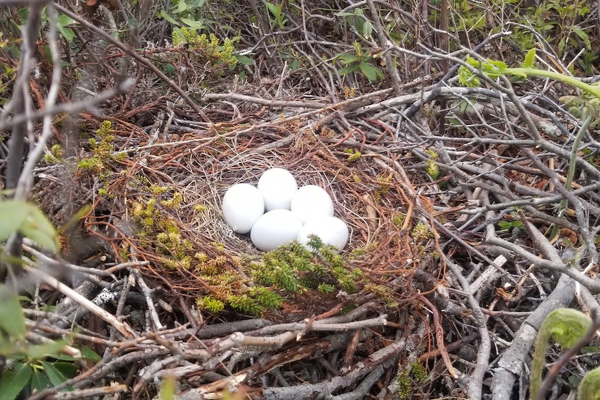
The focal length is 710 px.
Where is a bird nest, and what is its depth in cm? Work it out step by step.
Pixel: (195, 233)
Endpoints: (43, 190), (432, 236)
Span in pixels = sqrt((432 - 43)**2 + (236 - 190)**2) = 392 px
Physical span ~ 36.8 cm
Depth = focal length * physical span / span in pixels = 710 * 36.8 / 392 = 66.7 cm
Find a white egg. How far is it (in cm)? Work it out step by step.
Pixel: (274, 230)
Endpoints: (252, 240), (299, 217)
Span in pixels = sqrt((299 - 252)**2 + (240 - 217)**2) = 52 px
Physical span ~ 5.0 cm
Depth = focal length * physical span / span in pixels = 710 * 5.0 / 52 = 68.3 cm
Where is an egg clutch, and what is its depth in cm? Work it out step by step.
Pixel: (283, 213)
Endpoints: (224, 201), (346, 226)
Span in pixels = sqrt((346 - 224)**2 + (226 - 201)**2) = 125 px
Physical span ~ 12.1 cm
Depth = focal length * physical span / span in pixels = 710 * 12.1 / 125 = 68.7 cm
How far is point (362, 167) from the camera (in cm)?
73.3
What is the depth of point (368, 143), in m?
0.756
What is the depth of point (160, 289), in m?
0.570
